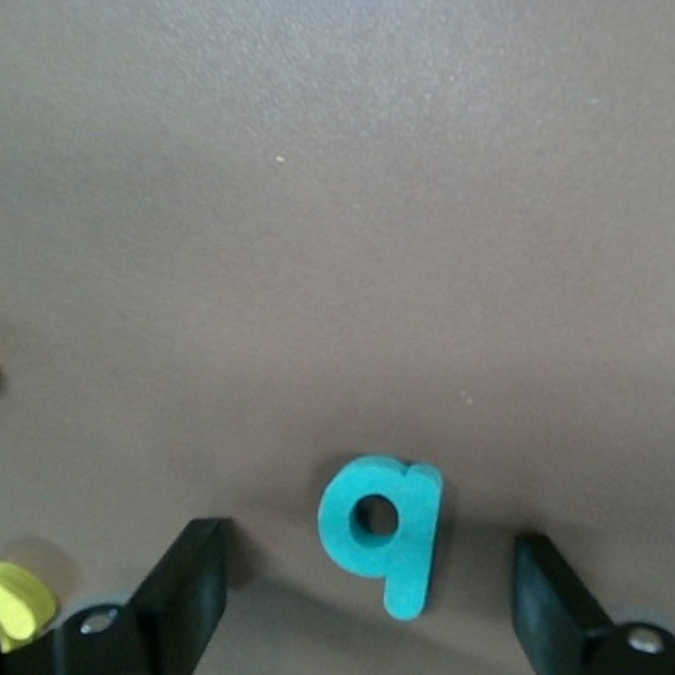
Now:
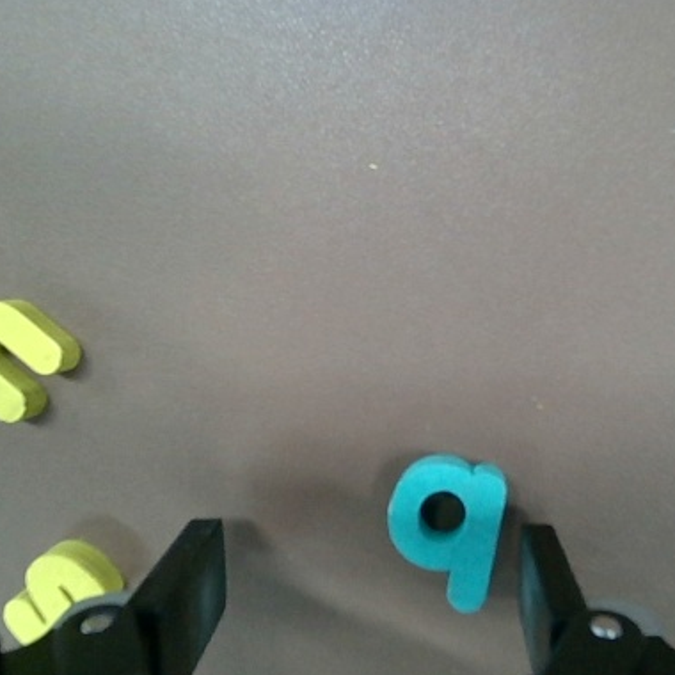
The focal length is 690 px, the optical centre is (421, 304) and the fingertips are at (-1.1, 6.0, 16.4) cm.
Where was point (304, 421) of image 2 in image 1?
[228, 428]
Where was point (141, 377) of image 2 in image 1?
[58, 391]
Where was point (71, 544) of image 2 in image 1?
[0, 566]
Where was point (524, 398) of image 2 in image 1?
[453, 393]
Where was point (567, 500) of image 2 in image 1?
[504, 497]
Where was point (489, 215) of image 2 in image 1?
[405, 203]
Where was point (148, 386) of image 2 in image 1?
[66, 400]
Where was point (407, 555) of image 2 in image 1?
[341, 562]
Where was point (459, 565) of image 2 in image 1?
[395, 571]
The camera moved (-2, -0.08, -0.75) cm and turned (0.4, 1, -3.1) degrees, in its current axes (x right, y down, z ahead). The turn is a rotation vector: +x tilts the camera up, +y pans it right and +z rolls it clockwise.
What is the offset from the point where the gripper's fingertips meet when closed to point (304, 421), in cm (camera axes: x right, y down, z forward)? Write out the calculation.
In image 1: (228, 428)
Lens distortion: small
Without the rotation = (228, 428) rotated by (-0.4, -1, 3.1) degrees = (208, 423)
Parallax in x = 208 - 304 = -96 px
Pixels from centre = 208 - 421 = -213 px
Depth = (focal length * move right - pixels from centre * move ahead) / parallax = (690 * (-2) - (-213) * (-0.75)) / (-96) = (-1380 - 159.75) / (-96) = -1539.75 / (-96) = 16.0 cm
Right of the camera = (x - centre x) * depth / focal length = (304 - 421) * 16.0 / 690 = -2.7 cm
Down from the camera = (y - centre y) * depth / focal length = (421 - 304) * 16.0 / 690 = 2.7 cm
Offset = (right, down, depth) - fingertips = (-2.7, 2.7, 16.0) - (-1.1, 6.0, 16.4) = (-1.6, -3.3, -0.4) cm
Between the fingers? no
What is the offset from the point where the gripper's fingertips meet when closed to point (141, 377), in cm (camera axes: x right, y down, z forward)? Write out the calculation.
In image 1: (58, 391)
Lens distortion: small
Without the rotation = (58, 391) rotated by (-0.4, -1, 3.1) degrees = (38, 376)
Parallax in x = 38 - 141 = -103 px
Pixels from centre = 38 - 421 = -383 px
Depth = (focal length * move right - pixels from centre * move ahead) / parallax = (690 * (-2) - (-383) * (-0.75)) / (-103) = (-1380 - 287.25) / (-103) = -1667.25 / (-103) = 16.2 cm
Right of the camera = (x - centre x) * depth / focal length = (141 - 421) * 16.2 / 690 = -6.6 cm
Down from the camera = (y - centre y) * depth / focal length = (377 - 304) * 16.2 / 690 = 1.7 cm
Offset = (right, down, depth) - fingertips = (-6.6, 1.7, 16.2) - (-1.1, 6.0, 16.4) = (-5.5, -4.3, -0.2) cm
Between the fingers? no
